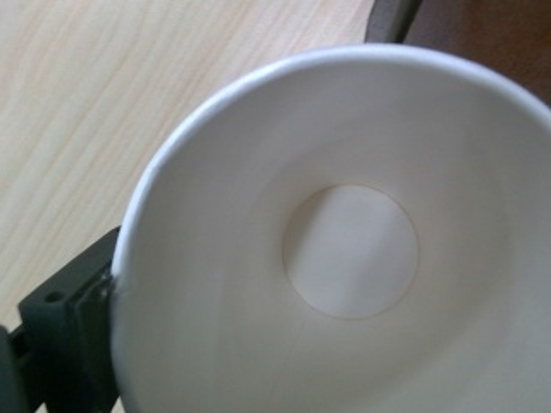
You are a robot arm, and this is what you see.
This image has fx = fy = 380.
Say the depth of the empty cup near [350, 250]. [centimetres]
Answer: Depth: 16.2 cm.
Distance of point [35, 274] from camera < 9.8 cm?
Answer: no
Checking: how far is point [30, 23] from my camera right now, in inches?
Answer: Approximately 7.7 in.
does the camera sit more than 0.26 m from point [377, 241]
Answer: no
